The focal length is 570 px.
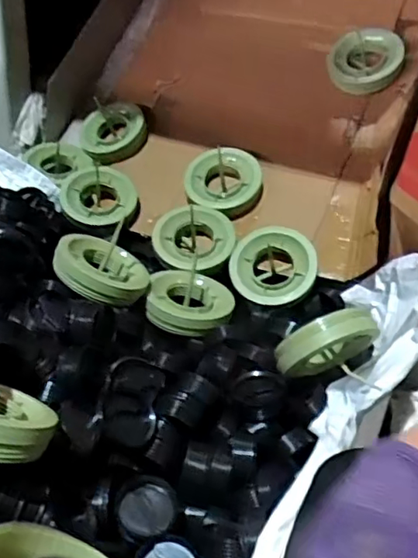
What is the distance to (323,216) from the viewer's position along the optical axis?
0.96 metres

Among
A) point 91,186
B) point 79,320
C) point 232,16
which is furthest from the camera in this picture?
point 232,16

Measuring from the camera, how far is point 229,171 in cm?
101.1

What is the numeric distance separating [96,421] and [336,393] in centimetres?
33.3

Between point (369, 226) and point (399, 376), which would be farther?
point (369, 226)

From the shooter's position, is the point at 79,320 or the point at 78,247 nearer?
the point at 79,320

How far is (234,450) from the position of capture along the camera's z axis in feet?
2.18

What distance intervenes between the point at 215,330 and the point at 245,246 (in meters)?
0.18

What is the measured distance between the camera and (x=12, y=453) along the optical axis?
45.9 cm

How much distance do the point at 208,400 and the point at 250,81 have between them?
83.5 centimetres

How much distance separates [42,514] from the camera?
521 mm

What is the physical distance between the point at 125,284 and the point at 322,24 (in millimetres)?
715

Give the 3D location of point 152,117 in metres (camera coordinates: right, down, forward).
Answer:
(-0.117, -0.331, 1.176)

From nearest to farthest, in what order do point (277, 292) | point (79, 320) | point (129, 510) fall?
point (129, 510) < point (79, 320) < point (277, 292)

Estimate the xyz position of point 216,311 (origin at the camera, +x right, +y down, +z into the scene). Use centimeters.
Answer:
(1.1, 4.7, 81.5)

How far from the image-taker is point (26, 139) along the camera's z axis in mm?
1104

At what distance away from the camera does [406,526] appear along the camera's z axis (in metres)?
0.27

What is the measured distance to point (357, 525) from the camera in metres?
0.28

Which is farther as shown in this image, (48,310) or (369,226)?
(369,226)

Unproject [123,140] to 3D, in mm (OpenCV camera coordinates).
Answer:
(-161, -262, 1076)

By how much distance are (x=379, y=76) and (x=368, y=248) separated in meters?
0.36

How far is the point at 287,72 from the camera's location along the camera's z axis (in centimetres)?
124.7

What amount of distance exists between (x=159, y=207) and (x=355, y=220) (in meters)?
0.37
